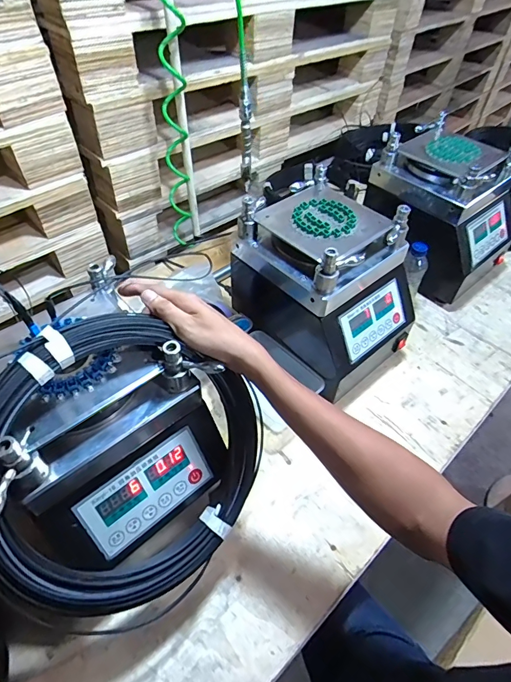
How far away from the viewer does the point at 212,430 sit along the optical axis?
53.1 centimetres

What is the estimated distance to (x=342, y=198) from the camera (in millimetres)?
697

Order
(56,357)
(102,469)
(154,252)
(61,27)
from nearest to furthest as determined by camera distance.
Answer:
(56,357) < (102,469) < (61,27) < (154,252)

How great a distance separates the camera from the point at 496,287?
98.3 centimetres

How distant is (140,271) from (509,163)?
849mm

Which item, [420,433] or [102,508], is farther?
[420,433]

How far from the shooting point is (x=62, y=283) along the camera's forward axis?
0.996 m

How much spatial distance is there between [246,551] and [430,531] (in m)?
0.293

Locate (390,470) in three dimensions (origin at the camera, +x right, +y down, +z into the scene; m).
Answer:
(0.133, 0.128, 0.400)

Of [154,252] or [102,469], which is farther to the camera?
[154,252]

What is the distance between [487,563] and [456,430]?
17.92 inches

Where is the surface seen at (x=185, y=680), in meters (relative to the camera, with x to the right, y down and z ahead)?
(-0.083, 0.403, 0.488)

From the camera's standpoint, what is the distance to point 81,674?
1.609 feet

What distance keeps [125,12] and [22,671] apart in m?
1.021

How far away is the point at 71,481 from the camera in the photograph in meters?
0.423

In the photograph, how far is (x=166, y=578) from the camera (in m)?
0.453

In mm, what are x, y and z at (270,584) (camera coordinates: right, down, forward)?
(21, 332, 559)

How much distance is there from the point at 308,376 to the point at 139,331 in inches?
14.23

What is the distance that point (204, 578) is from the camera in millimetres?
561

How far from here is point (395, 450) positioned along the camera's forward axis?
0.419 m

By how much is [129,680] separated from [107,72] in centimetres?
97.4

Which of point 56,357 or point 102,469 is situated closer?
point 56,357

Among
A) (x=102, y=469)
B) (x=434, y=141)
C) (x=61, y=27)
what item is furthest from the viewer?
(x=434, y=141)
